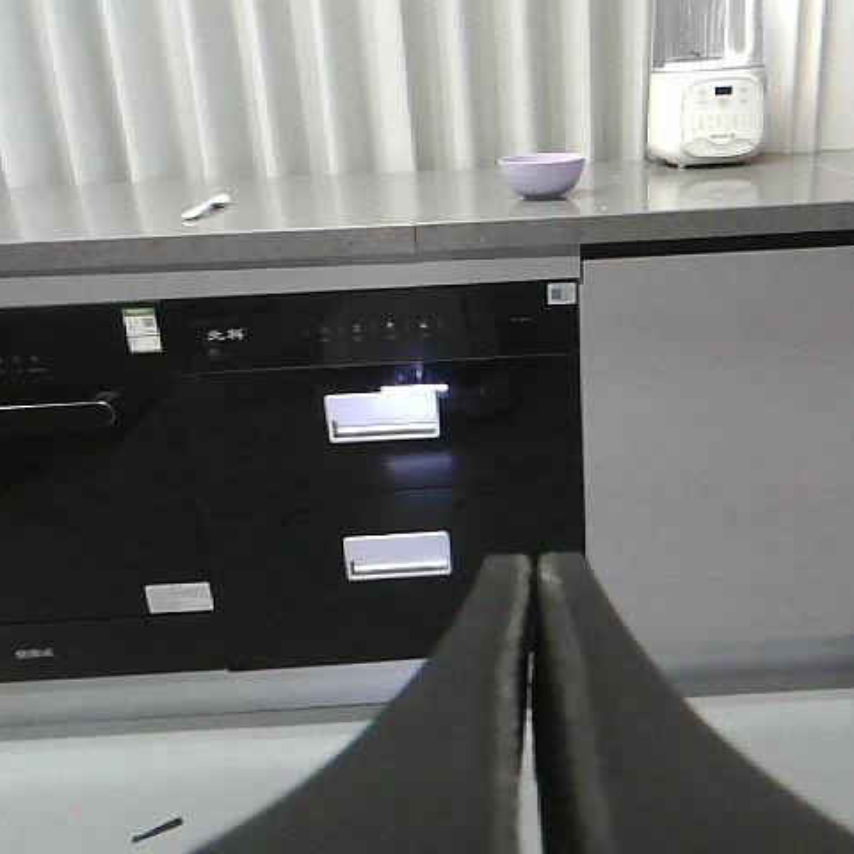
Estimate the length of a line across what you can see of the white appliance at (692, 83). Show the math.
Actual size ≈ 20.3 cm
Opposite edges: (650, 83), (764, 83)
Apparent size = 764 − 650 = 114 px
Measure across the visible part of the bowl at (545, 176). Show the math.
Actual size ≈ 11.4 cm
Opposite edges: (502, 176), (579, 176)
Apparent size = 579 − 502 = 77 px
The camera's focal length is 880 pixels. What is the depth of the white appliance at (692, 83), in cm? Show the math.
Distance = focal length × actual size ÷ apparent size = 880 × 20.3 ÷ 114 = 156.7 cm
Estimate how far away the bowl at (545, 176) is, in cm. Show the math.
Distance = focal length × actual size ÷ apparent size = 880 × 11.4 ÷ 77 = 130.3 cm
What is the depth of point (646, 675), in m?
0.087
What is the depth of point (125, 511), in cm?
133.7
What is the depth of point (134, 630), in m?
1.416
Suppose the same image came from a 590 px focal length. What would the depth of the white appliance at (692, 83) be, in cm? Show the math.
Distance = focal length × actual size ÷ apparent size = 590 × 20.3 ÷ 114 = 105.1 cm
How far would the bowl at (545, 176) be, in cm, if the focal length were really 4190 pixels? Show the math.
Distance = focal length × actual size ÷ apparent size = 4190 × 11.4 ÷ 77 = 620.3 cm
